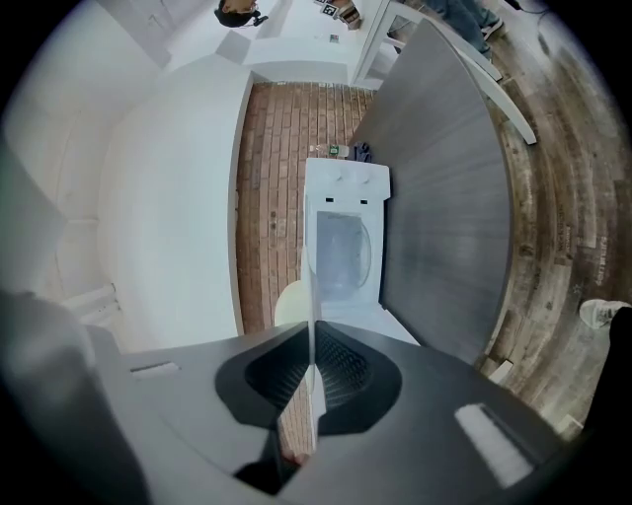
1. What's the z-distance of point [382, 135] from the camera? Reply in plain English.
The z-distance from the camera to point [382, 135] is 41.6 centimetres.
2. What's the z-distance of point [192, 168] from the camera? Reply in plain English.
The z-distance from the camera to point [192, 168] is 66.5 centimetres.
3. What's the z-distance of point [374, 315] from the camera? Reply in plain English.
The z-distance from the camera to point [374, 315] is 39.8 centimetres.
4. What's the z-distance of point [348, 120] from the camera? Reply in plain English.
The z-distance from the camera to point [348, 120] is 81.9 centimetres.
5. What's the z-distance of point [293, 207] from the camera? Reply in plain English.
The z-distance from the camera to point [293, 207] is 87.2 centimetres.
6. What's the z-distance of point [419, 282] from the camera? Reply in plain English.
The z-distance from the camera to point [419, 282] is 30.0 centimetres.
